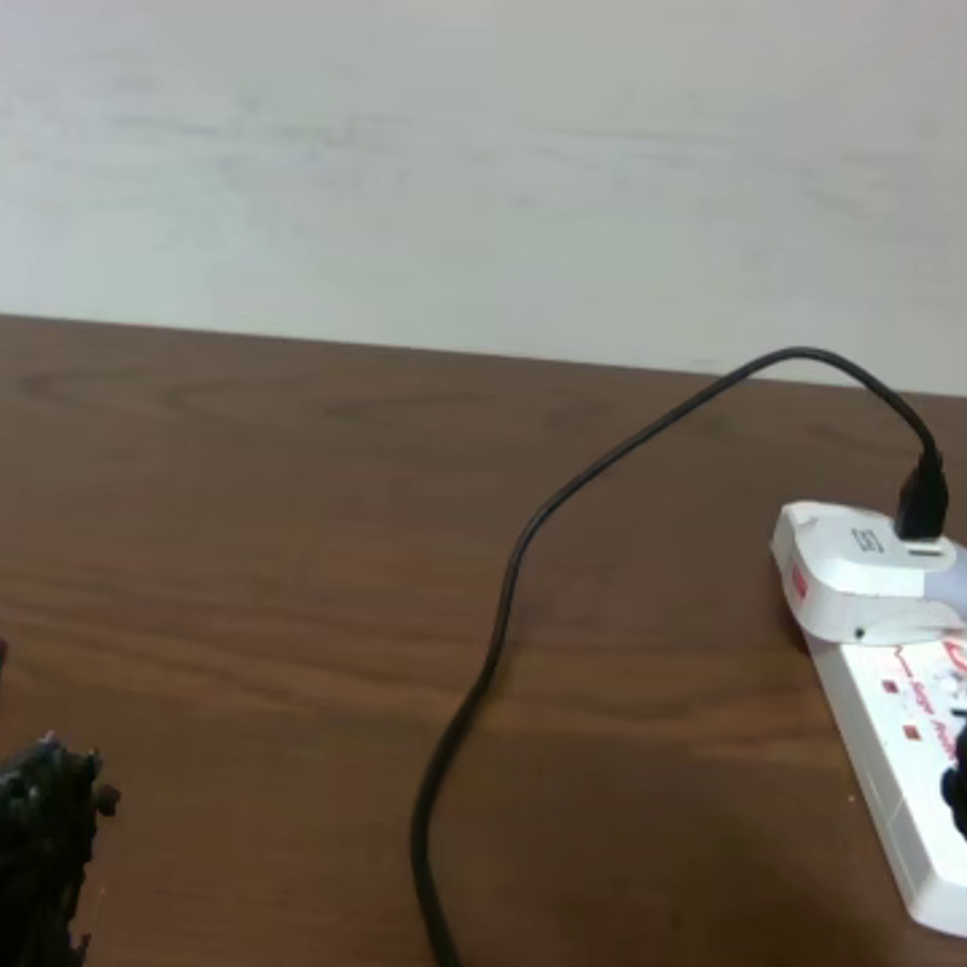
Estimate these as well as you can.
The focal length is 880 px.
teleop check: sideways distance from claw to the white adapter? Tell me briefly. About 14.3 centimetres to the right, I think.
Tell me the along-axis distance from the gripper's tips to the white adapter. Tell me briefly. Approx. 20.2 centimetres.
